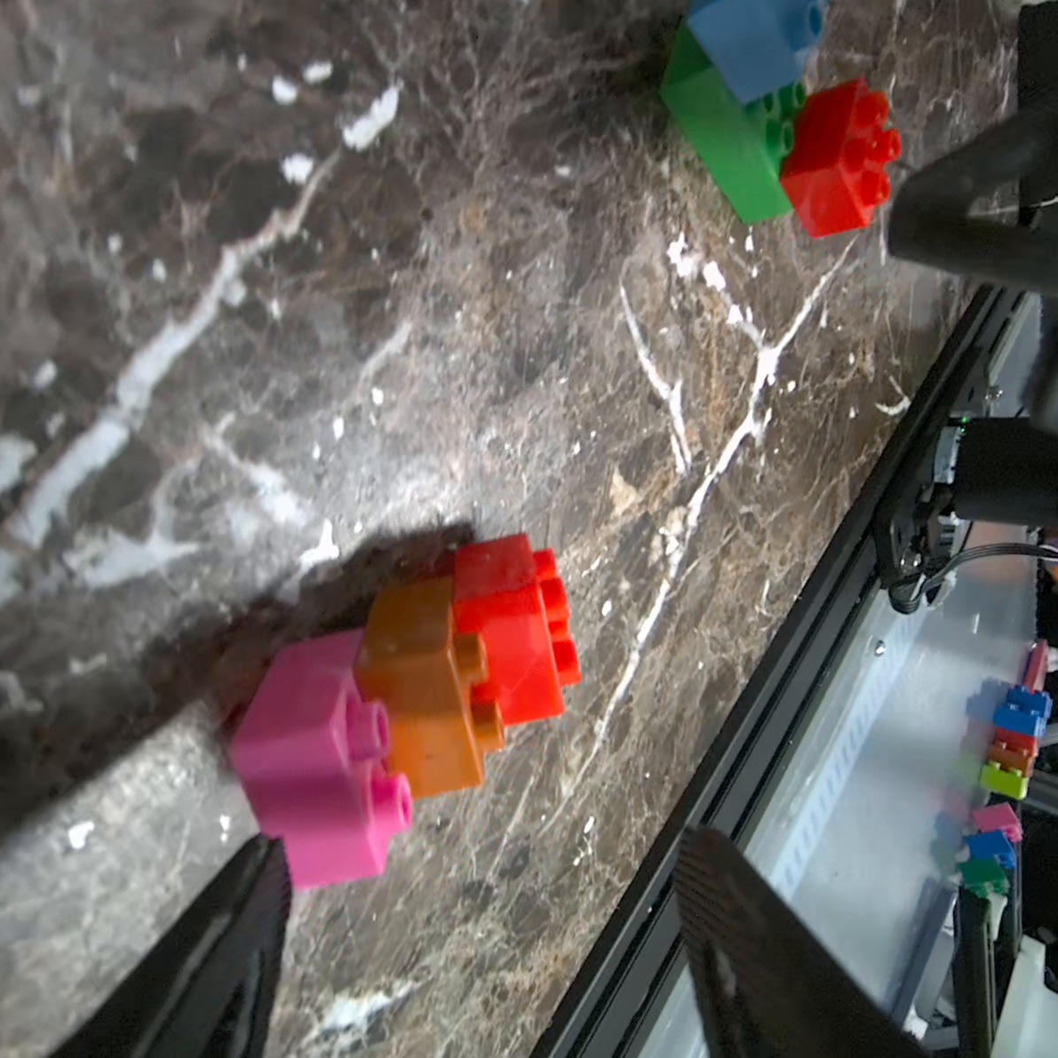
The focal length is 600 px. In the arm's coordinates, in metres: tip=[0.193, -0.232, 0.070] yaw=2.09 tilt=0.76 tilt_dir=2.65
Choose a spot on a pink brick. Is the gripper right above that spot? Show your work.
Pink brick: pixel (314, 766)
Spot straight below the gripper: (401, 795)
Offset right in the picture ≈ -0.016 m
Offset up in the picture ≈ 0.009 m
Picture right, in the arm's axes = (cos(yaw), sin(yaw)) = (cos(2.09), sin(2.09)) = (-0.496, 0.868)
Picture up, in the arm's axes = (-sin(yaw), cos(yaw)) = (-0.868, -0.496)
Move = offset right · picture right + offset up · picture up = -0.016 · (-0.496, 0.868) + 0.009 · (-0.868, -0.496) = (0.000, -0.018) m
New position = tip + move = (0.193, -0.232) + (0.000, -0.018) = (0.193, -0.250) m
Length of the move = √(0.000² + (-0.018)²) = 0.018 m
Lined up (within 0.02 m)? 0.018 < 0.02, so yes
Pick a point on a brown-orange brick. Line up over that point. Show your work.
Brown-orange brick: pixel (420, 686)
Spot straight below the gripper: (401, 795)
Offset right in the picture ≈ 0.006 m
Offset up in the picture ≈ 0.017 m
Picture right, in the arm's axes = (cos(yaw), sin(yaw)) = (cos(2.09), sin(2.09)) = (-0.496, 0.868)
Picture up, in the arm's axes = (-sin(yaw), cos(yaw)) = (-0.868, -0.496)
Move = offset right · picture right + offset up · picture up = 0.006 · (-0.496, 0.868) + 0.017 · (-0.868, -0.496) = (-0.018, -0.003) m
New position = tip + move = (0.193, -0.232) + (-0.018, -0.003) = (0.175, -0.235) m
Length of the move = √((-0.018)² + (-0.003)²) = 0.018 m
Lined up before the move (within 0.02 m)? 0.018 < 0.02, so yes
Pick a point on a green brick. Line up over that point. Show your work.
Green brick: pixel (727, 139)
Spot straight below the gripper: (401, 795)
Offset right in the picture ≈ 0.140 m
Offset up in the picture ≈ 0.156 m
Picture right, in the arm's axes = (cos(yaw), sin(yaw)) = (cos(2.09), sin(2.09)) = (-0.496, 0.868)
Picture up, in the arm's axes = (-sin(yaw), cos(yaw)) = (-0.868, -0.496)
Move = offset right · picture right + offset up · picture up = 0.140 · (-0.496, 0.868) + 0.156 · (-0.868, -0.496) = (-0.205, 0.044) m
New position = tip + move = (0.193, -0.232) + (-0.205, 0.044) = (-0.012, -0.188) m
Length of the move = √((-0.205)² + 0.044²) = 0.210 m
Lined up before the move (within 0.02 m)? 0.210 ≥ 0.02, so no
